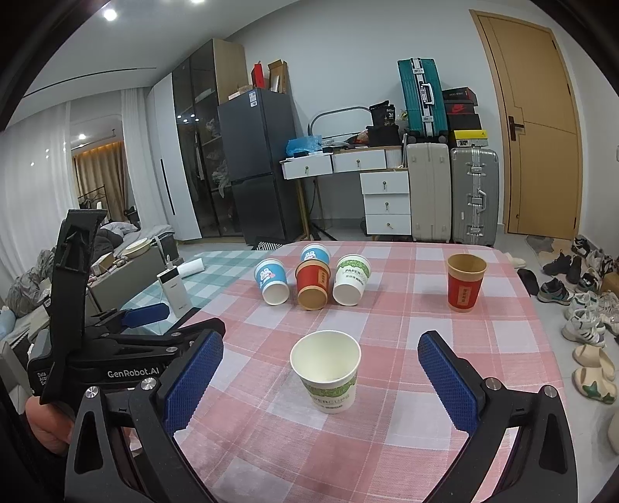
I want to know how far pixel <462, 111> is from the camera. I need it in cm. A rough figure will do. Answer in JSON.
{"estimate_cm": 120}
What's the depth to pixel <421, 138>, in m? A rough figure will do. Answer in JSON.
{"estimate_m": 1.36}
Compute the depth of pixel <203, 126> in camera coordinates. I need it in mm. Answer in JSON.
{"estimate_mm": 2005}
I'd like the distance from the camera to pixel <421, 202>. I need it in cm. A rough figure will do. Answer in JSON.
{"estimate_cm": 152}
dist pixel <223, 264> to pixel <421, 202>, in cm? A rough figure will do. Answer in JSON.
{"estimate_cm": 133}
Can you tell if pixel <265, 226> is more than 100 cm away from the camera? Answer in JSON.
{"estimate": true}
